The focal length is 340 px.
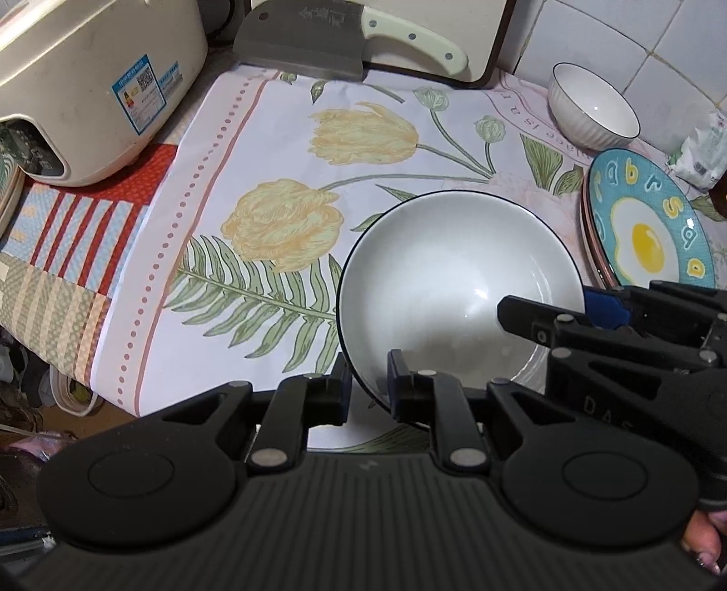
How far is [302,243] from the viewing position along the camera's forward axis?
0.811 ft

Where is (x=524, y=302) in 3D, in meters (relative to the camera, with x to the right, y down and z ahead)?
(0.072, 0.010, 0.142)

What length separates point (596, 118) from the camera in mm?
296

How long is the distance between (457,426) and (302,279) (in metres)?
0.18

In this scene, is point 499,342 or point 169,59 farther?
point 169,59

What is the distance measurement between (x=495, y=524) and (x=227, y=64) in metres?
0.45

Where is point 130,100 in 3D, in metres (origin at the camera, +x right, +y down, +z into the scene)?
(-0.201, -0.153, 0.207)

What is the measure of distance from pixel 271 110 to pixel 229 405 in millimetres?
285

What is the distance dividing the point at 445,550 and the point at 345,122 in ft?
1.02

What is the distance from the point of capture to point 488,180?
0.27 m

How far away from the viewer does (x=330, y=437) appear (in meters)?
0.20

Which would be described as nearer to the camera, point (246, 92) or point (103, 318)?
point (103, 318)

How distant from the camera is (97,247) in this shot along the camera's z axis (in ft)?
0.79

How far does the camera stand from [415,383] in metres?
0.11

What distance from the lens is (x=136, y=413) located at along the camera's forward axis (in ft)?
0.66

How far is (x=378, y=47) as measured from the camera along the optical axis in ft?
0.95

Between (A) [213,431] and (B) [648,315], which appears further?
(B) [648,315]

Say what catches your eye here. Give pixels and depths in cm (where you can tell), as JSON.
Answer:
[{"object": "large white bowl", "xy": [455, 282], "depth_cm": 18.2}, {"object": "white packet", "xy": [700, 150]}]
